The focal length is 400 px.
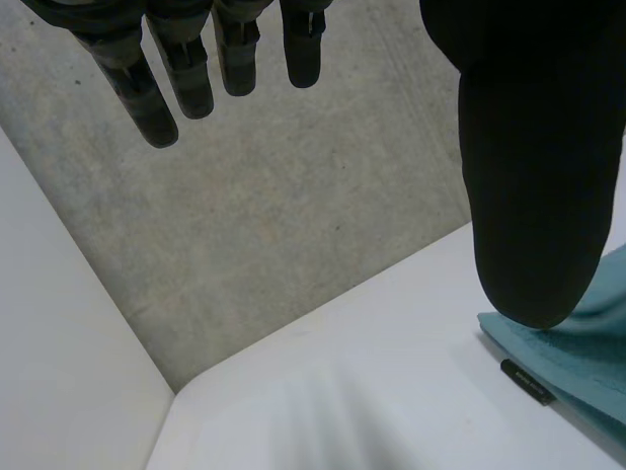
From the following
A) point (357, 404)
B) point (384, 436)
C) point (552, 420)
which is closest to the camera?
point (552, 420)

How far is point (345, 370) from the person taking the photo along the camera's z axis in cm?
44.4

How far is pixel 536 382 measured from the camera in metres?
0.279

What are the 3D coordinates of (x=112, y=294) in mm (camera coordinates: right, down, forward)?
(-308, 91, 611)

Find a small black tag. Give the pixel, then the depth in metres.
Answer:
(526, 382), 0.285 metres

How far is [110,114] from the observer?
0.581 m

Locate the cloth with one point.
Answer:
(590, 345)

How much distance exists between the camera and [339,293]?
25.85 inches

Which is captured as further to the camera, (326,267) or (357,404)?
(326,267)

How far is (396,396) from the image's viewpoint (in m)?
0.359

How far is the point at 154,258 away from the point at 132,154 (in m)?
0.160

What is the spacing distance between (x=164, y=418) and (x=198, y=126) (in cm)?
42.5

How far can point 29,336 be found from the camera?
404 millimetres

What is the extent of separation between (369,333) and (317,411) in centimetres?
12.7

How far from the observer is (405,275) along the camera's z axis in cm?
60.0

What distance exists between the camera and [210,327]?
63.7 centimetres

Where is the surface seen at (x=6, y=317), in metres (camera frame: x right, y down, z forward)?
(-0.301, 0.081, 0.389)

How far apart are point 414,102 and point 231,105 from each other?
0.947 feet

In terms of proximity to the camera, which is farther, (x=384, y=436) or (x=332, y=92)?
(x=332, y=92)
